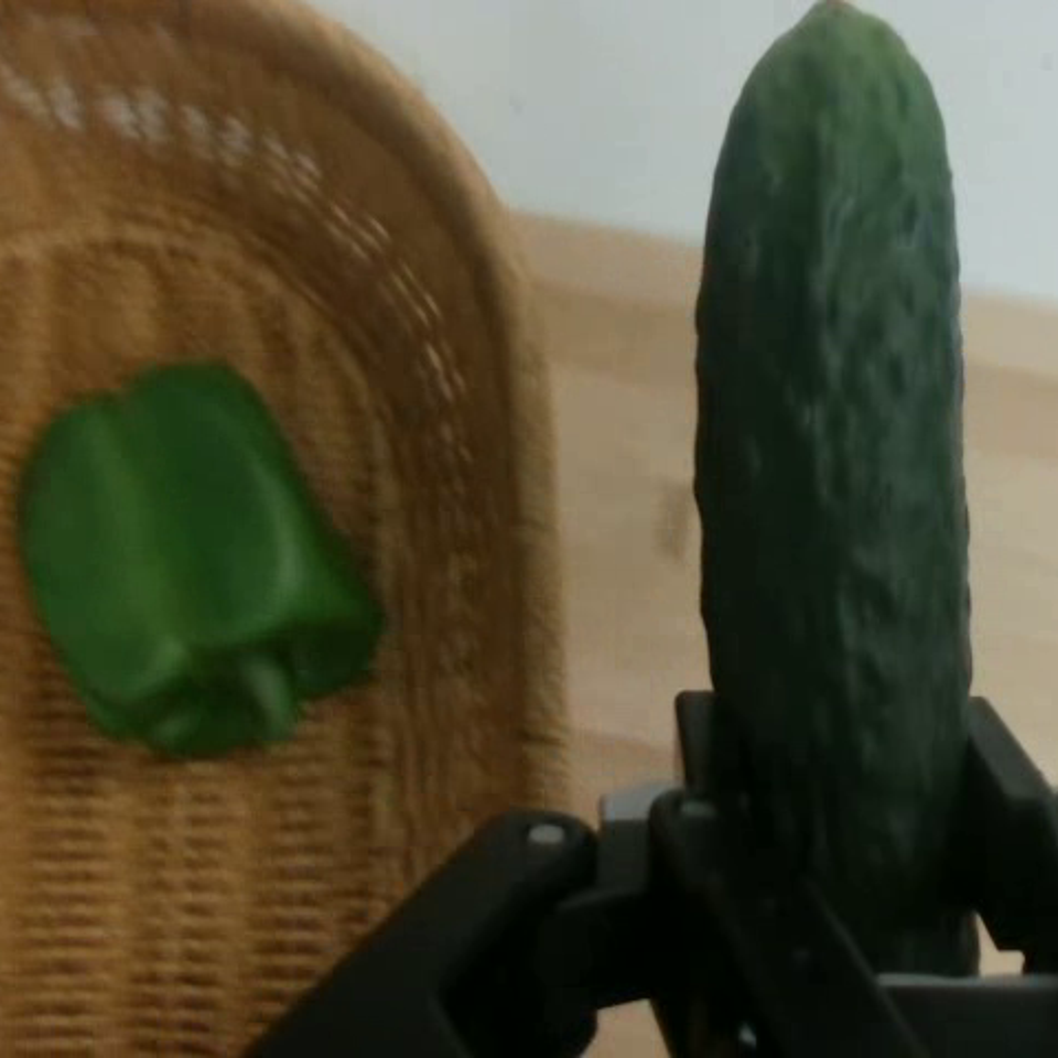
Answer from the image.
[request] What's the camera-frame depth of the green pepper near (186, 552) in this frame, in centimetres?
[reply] It's about 29.0 cm away.
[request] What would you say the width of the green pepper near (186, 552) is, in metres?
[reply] Somewhere near 0.063 m.
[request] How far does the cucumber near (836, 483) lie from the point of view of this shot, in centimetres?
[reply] It's 14.4 cm away.
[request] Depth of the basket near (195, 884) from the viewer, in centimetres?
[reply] It's roughly 32.2 cm from the lens.
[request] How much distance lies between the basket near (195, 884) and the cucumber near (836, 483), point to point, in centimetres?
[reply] Just about 23.5 cm.
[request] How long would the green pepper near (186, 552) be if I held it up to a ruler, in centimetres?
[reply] Maybe 8.8 cm.
